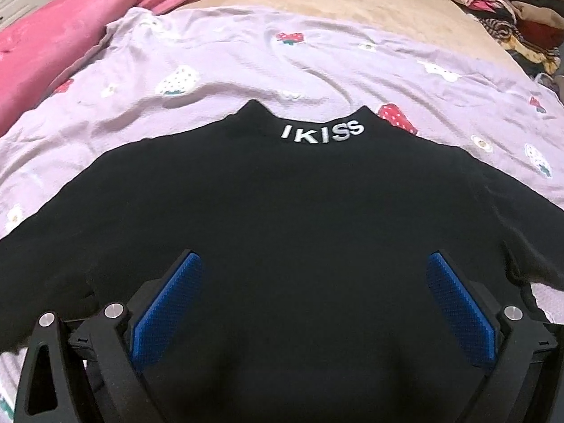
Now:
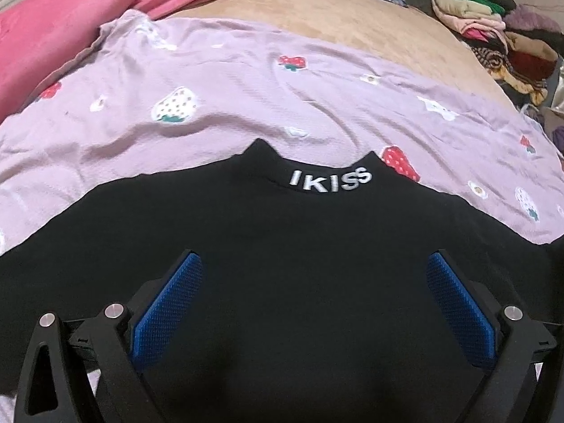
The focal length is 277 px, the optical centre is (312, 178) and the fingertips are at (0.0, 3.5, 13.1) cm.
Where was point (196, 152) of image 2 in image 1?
[195, 117]
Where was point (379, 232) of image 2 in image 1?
[373, 179]
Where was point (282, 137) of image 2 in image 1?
[276, 99]
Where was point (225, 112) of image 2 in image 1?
[221, 81]
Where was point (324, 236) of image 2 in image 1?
[315, 183]
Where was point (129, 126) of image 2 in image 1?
[134, 101]
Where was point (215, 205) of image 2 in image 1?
[211, 159]
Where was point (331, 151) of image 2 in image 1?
[325, 109]
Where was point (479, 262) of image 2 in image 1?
[487, 214]
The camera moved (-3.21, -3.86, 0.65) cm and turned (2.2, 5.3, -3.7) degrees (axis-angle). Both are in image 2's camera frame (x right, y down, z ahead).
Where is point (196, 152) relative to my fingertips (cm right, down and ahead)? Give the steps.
Match in image 1: (195, 117)
Lens distortion: too large to triangulate
Depth ≈ 26.9 cm
Right of the camera ≈ -12.1 cm
Down from the camera ≈ -2.7 cm
From the fingertips = (right, down, depth) - fingertips = (-12.1, -2.7, 26.9) - (0.0, 3.5, 13.1) = (-12.1, -6.2, 13.8) cm
Between the fingers? no
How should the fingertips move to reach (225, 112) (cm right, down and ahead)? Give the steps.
Match in image 1: (221, 81)
Lens distortion: too large to triangulate
Depth ≈ 29.5 cm
Right of the camera ≈ -9.9 cm
Down from the camera ≈ -7.5 cm
From the fingertips = (right, down, depth) - fingertips = (-9.9, -7.5, 29.5) - (0.0, 3.5, 13.1) = (-9.9, -11.0, 16.4) cm
Between the fingers? no
